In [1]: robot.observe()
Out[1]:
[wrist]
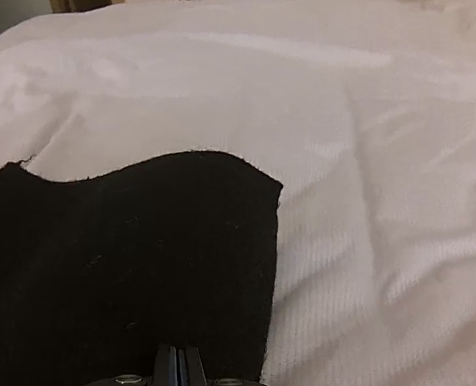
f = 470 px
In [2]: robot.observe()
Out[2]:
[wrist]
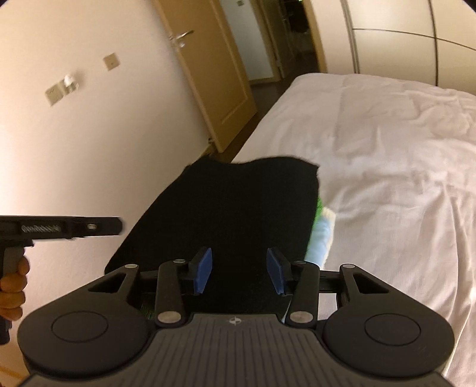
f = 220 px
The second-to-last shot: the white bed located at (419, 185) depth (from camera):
0.316 m
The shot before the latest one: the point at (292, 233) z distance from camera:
0.274 m
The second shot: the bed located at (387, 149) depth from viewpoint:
0.396 m
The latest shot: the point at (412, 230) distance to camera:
0.298 m
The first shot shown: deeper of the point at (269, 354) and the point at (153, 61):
The point at (153, 61)
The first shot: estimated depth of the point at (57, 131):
0.426 m
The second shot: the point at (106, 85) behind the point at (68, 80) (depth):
0.203 m
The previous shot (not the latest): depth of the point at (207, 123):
0.413 m
